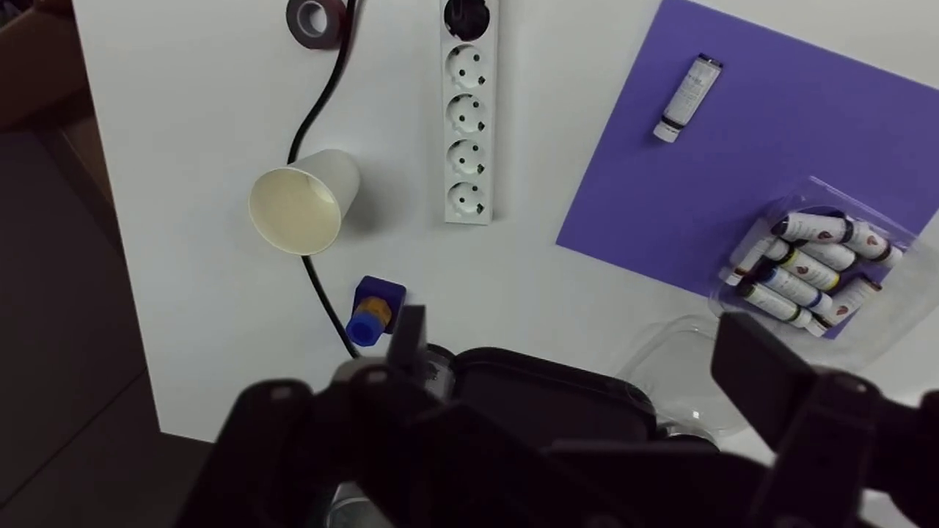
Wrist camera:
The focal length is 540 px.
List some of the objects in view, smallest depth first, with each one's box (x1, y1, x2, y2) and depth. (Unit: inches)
- white power strip: [440, 0, 499, 225], 18.3 in
- purple paper sheet: [557, 0, 939, 296], 19.7 in
- white paper cup: [249, 150, 360, 255], 20.3 in
- blue pneumatic fitting: [346, 276, 406, 347], 24.6 in
- black plastic tray: [450, 348, 656, 448], 25.6 in
- clear plastic container: [618, 177, 939, 437], 25.8 in
- clear plastic lid: [617, 315, 747, 437], 25.9 in

